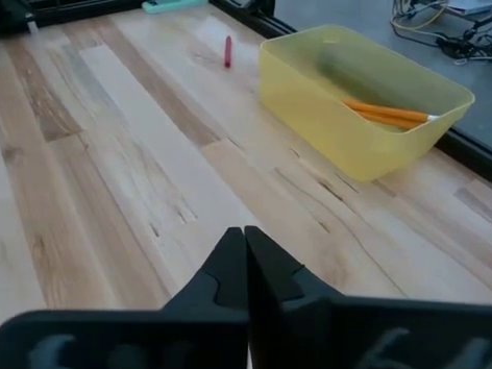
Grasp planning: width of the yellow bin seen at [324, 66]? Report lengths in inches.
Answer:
approximately 7.8 inches
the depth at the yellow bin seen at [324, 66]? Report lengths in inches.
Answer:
approximately 17.3 inches
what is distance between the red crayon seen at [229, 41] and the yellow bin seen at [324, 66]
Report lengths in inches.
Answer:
approximately 6.0 inches
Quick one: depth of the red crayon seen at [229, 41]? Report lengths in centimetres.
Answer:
approximately 51.2 centimetres
